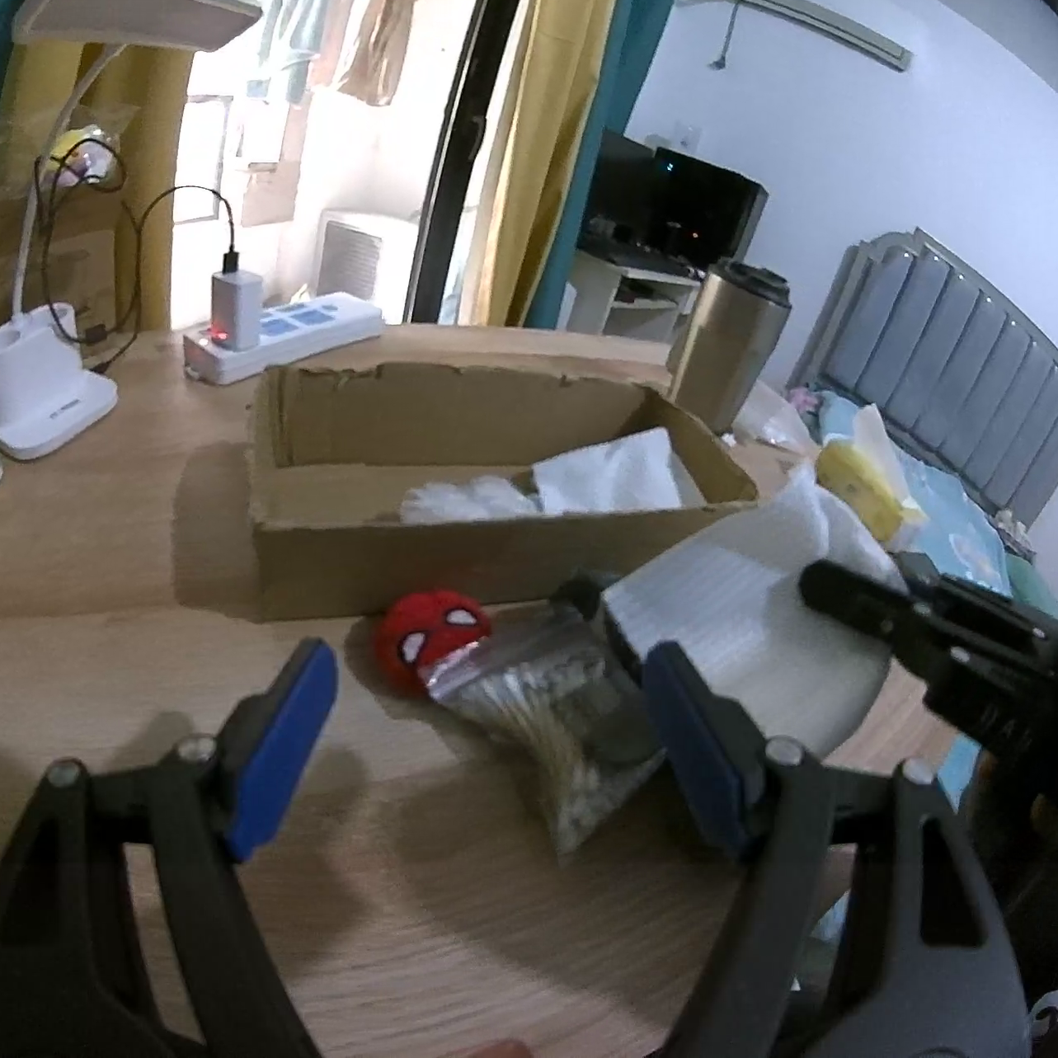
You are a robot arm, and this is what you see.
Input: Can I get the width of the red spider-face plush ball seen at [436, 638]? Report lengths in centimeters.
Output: 3.3 centimeters
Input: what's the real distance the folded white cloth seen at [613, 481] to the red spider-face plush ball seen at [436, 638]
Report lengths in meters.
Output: 0.166 meters
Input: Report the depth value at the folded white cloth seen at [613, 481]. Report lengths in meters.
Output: 0.310 meters
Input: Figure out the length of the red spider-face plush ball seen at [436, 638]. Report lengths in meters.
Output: 0.049 meters
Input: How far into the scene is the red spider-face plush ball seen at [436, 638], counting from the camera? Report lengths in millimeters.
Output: 199 millimeters
